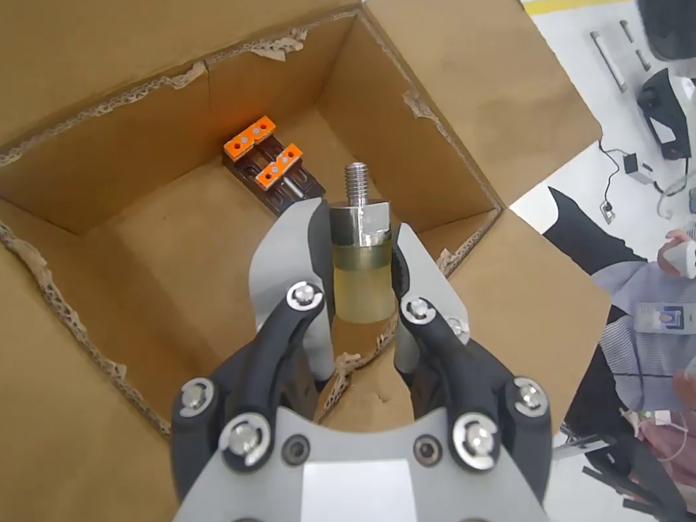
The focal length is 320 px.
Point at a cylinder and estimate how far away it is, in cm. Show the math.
Pixel: (361, 222)
Edge pixels: (357, 162), (366, 323)
Apparent size = √((366 - 357)² + (323 - 162)²) = 161 px
Actual size ≈ 6.2 cm
Depth = focal length · actual size / apparent size = 320 · 6.2 / 161 = 12.3 cm
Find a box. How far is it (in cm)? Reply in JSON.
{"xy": [136, 25], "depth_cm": 16.6}
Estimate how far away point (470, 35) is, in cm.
27.9
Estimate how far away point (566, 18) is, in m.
2.13
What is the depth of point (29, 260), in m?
0.15
